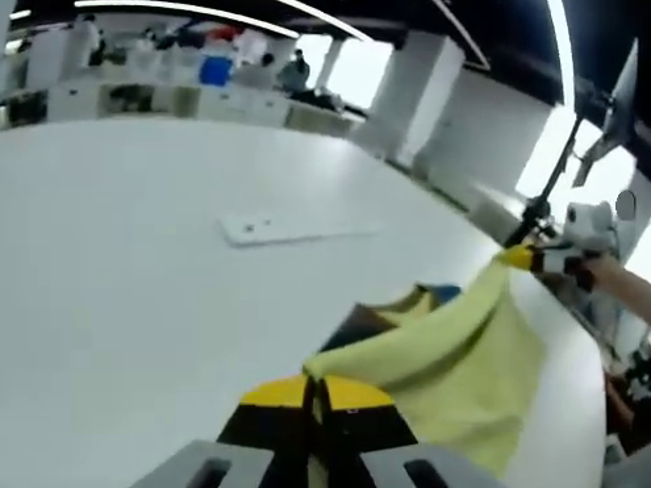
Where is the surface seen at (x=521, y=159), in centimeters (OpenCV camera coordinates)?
(303.4, -133.7, 340.0)

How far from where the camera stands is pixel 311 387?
0.337 ft

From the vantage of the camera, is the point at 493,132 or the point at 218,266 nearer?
the point at 218,266

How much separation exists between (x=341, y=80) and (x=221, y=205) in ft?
18.325

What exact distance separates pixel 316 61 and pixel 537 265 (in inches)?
246.43

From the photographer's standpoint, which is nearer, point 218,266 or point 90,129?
point 218,266

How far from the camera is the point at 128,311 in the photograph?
16.9cm

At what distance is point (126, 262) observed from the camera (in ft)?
0.677

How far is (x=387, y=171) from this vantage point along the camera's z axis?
87.9 centimetres

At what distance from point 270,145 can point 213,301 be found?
0.541m

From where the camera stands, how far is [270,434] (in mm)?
66

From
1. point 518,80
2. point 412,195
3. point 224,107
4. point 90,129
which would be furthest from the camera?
point 518,80

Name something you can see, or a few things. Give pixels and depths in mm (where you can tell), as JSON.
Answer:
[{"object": "pale yellow garment", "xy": [467, 359]}, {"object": "flat white strip", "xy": [275, 226], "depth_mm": 345}, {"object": "white table", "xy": [80, 278], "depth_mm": 168}]

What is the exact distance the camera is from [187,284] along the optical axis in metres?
0.217

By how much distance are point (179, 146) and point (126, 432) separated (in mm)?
514

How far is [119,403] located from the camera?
4.45 inches

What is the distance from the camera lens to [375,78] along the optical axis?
4.392 meters

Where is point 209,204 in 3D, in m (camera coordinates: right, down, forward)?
(-0.149, -0.052, 0.337)
